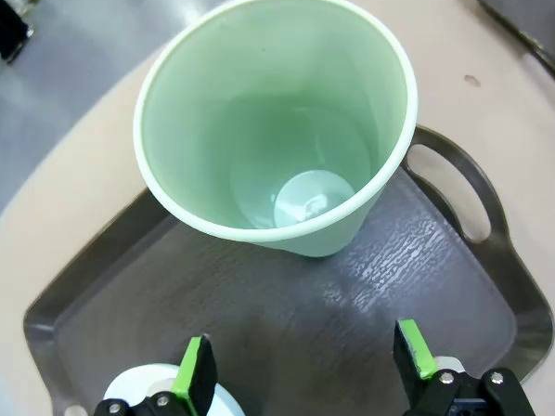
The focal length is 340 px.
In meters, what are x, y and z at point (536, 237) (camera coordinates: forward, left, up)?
(0.233, -0.228, -0.024)

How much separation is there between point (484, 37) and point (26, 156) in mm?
1861

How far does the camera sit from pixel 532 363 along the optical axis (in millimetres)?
180

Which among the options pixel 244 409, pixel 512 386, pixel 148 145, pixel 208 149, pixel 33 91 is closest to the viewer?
pixel 512 386

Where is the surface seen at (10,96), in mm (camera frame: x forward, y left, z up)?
(1506, 1617, 693)

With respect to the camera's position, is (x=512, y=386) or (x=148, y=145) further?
(x=148, y=145)

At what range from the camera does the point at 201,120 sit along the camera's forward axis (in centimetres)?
13.8

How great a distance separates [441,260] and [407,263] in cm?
2.7

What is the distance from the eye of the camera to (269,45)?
0.419 ft

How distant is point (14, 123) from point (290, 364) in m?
2.019

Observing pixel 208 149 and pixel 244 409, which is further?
pixel 244 409

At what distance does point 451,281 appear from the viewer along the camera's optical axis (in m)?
0.227

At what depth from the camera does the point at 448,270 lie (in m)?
0.229

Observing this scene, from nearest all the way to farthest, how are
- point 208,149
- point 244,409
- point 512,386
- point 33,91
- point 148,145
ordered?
point 512,386, point 148,145, point 208,149, point 244,409, point 33,91

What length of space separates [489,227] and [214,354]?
23.8cm

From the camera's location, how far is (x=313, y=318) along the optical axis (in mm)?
231

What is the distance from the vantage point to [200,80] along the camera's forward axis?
12.6cm

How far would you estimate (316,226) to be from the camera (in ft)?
0.290

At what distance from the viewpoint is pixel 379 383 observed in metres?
0.215

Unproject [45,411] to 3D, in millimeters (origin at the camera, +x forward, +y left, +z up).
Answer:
(227, 225, -196)

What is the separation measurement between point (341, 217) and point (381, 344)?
6.84 inches

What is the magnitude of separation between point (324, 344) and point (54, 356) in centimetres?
24.1

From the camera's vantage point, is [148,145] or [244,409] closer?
[148,145]
